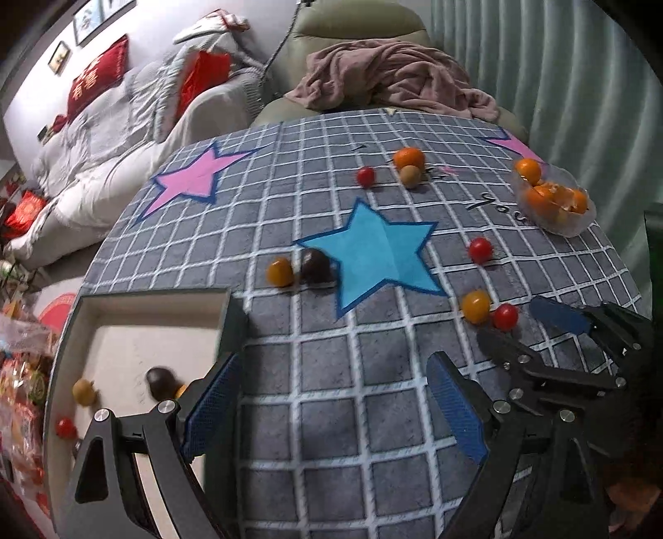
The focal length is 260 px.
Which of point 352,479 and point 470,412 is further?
point 352,479

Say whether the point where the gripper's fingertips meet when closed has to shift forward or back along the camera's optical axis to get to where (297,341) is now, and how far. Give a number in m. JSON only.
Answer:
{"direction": "forward", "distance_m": 0.039}

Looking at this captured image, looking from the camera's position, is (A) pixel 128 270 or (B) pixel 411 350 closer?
(B) pixel 411 350

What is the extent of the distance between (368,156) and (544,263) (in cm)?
25.4

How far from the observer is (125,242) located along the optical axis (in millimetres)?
265

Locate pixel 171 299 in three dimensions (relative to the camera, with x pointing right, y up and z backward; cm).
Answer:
(-12.4, -1.3, -16.8)

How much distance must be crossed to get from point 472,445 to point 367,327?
0.115m

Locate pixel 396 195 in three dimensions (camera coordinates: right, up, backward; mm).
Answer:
(68, 94, -258)

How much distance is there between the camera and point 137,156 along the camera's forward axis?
75.9 cm

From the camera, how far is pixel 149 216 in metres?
0.292

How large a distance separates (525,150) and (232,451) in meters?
0.592

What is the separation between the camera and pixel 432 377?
10.2 cm

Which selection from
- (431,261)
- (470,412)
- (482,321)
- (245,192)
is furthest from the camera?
(245,192)

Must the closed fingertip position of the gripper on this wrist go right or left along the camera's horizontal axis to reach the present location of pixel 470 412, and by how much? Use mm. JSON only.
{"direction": "right", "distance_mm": 45}

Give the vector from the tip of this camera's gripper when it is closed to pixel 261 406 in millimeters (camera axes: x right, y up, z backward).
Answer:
(-45, -43, -13)

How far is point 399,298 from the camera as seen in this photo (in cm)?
18.3

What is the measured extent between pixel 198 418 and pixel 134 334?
0.173 metres

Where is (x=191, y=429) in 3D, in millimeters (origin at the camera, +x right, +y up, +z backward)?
(-44, -46, -61)

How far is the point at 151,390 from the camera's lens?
0.129 meters

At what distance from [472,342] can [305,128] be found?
0.429 m

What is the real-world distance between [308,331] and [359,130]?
362mm

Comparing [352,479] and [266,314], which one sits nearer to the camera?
[352,479]

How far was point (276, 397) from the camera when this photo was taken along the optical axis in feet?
0.482

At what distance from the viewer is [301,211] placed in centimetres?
25.3

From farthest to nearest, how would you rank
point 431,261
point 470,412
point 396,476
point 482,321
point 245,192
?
1. point 245,192
2. point 431,261
3. point 482,321
4. point 396,476
5. point 470,412

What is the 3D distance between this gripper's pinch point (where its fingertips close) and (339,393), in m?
0.037

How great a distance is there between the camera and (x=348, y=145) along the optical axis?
341 millimetres
